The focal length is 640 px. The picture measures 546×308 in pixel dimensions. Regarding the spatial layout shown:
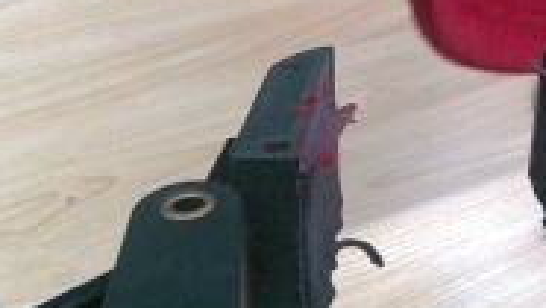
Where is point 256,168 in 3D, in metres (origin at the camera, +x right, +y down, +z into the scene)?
(-0.002, 0.002, 0.076)

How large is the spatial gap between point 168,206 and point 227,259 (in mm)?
12

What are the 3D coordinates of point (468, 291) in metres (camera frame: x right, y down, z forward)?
(0.083, 0.058, 0.267)

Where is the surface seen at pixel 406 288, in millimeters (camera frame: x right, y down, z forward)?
(57, 56, 269)

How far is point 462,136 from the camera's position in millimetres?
331

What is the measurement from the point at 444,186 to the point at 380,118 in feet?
0.184

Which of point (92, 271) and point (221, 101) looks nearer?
point (92, 271)

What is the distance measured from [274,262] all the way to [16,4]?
0.392 m

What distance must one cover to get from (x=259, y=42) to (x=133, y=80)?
0.252ft

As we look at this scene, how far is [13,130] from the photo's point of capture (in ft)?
1.124

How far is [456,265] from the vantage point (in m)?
0.276

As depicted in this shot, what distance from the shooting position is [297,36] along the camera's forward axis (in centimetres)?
39.4

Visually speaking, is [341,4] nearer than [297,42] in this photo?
No

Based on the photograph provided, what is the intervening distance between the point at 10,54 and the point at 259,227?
0.346 m

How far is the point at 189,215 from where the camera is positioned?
0.071 metres

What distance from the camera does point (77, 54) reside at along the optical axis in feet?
1.261

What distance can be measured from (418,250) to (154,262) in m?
0.233

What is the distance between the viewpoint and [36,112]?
0.351 meters

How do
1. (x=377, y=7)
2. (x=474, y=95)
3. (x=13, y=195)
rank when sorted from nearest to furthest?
1. (x=13, y=195)
2. (x=474, y=95)
3. (x=377, y=7)

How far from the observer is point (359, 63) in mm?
375

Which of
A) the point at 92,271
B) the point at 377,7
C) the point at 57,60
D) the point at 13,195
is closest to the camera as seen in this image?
the point at 92,271

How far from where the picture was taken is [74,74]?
37.2 cm

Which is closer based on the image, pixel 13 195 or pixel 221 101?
pixel 13 195
